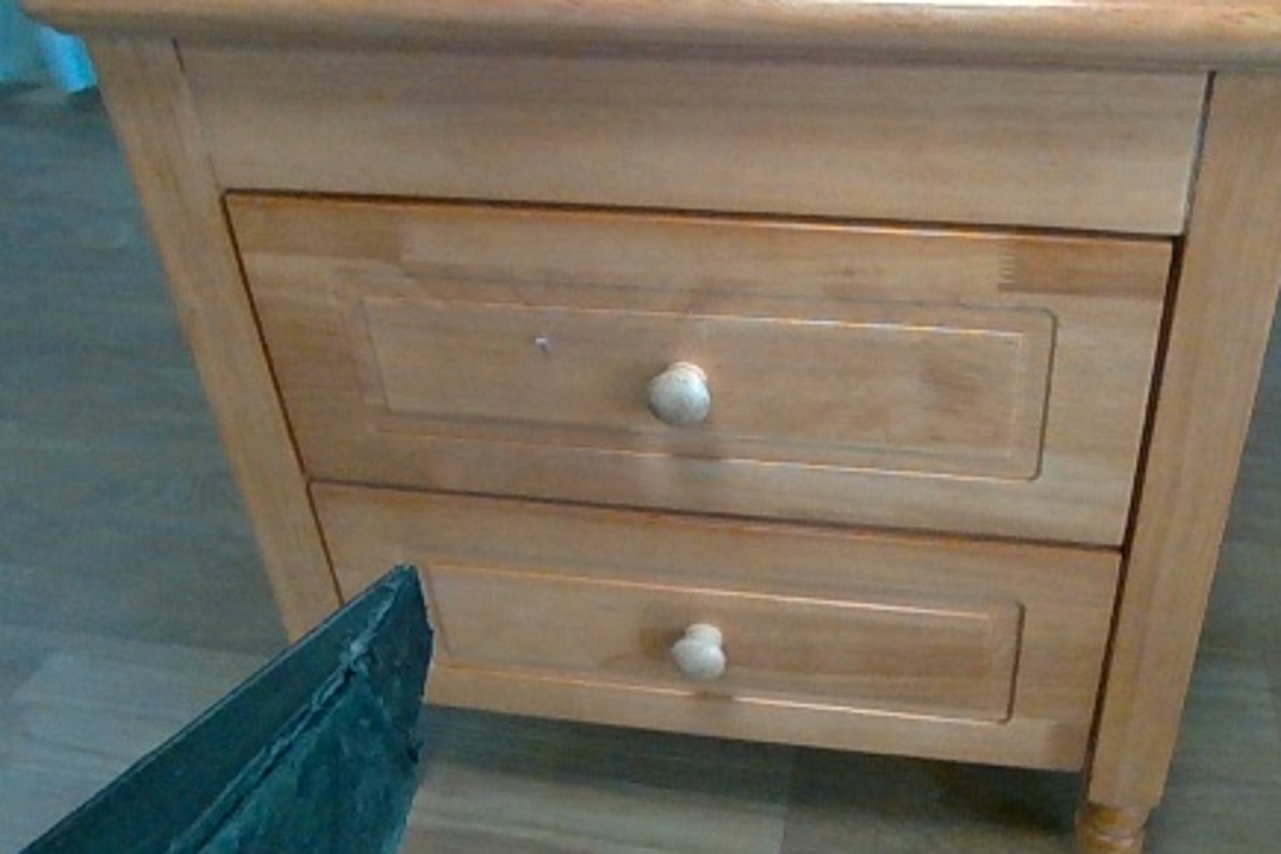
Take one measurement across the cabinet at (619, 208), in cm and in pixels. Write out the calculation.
Actual size ≈ 46.5 cm
Opposite edges: (93, 59), (1257, 390)
Size in the image = √((1257 − 93)² + (390 − 59)²) = 1210 px
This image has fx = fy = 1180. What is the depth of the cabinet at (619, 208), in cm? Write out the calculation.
Depth = focal length × actual size ÷ size in the image = 1180 × 46.5 ÷ 1210 = 45.3 cm
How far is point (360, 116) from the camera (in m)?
0.44
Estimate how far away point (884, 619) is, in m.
0.54
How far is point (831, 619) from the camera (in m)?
0.55
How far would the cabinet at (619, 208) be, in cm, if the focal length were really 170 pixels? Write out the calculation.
Depth = focal length × actual size ÷ size in the image = 170 × 46.5 ÷ 1210 = 6.5 cm
